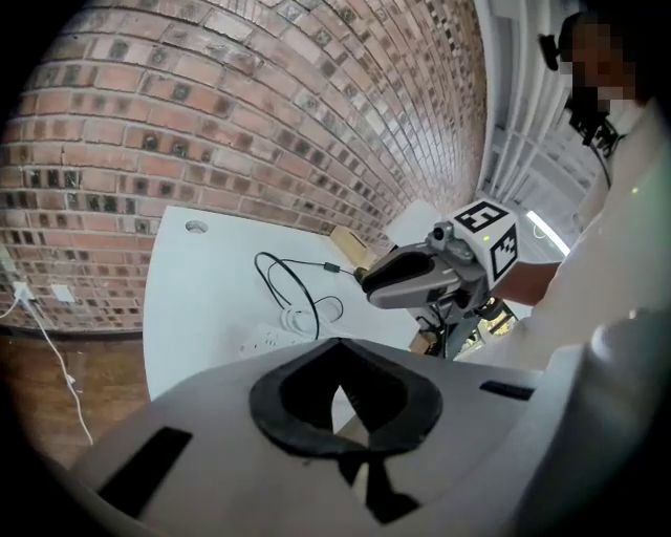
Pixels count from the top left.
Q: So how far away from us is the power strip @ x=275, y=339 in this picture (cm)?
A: 22.5 cm
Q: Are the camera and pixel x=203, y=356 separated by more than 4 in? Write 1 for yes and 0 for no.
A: 1
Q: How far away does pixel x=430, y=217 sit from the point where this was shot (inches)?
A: 18.7 in
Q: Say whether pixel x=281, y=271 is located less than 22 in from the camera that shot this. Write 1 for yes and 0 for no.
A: 1
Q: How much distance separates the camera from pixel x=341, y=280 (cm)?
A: 54.3 cm
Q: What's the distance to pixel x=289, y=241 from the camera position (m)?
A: 0.544 m
